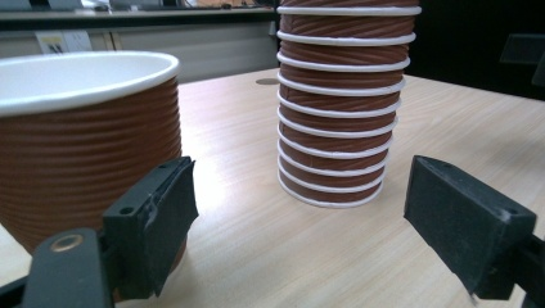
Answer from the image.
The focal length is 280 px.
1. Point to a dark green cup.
Not found
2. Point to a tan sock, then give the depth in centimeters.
Not in frame
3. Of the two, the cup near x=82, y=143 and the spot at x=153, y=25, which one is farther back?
The spot at x=153, y=25
